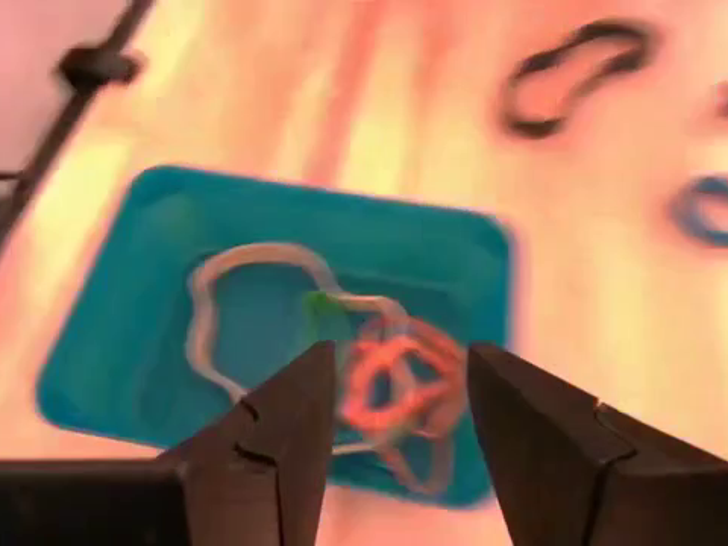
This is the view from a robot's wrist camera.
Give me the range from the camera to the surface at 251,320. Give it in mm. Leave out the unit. 268
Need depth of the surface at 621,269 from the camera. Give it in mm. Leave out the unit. 288
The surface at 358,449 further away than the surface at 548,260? No
